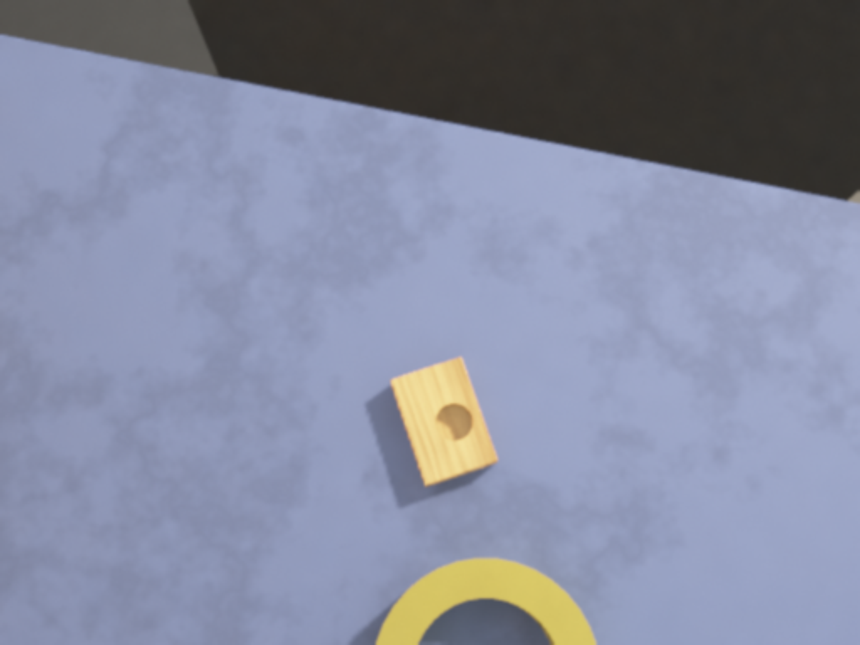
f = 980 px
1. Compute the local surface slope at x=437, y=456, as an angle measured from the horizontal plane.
approx. 0°
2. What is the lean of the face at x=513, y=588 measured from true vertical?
approx. 90°
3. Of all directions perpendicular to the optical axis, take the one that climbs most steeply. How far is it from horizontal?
approx. 14°
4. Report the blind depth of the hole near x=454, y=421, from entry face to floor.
approx. 1.0 centimetres
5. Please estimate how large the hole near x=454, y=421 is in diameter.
approx. 2.1 centimetres
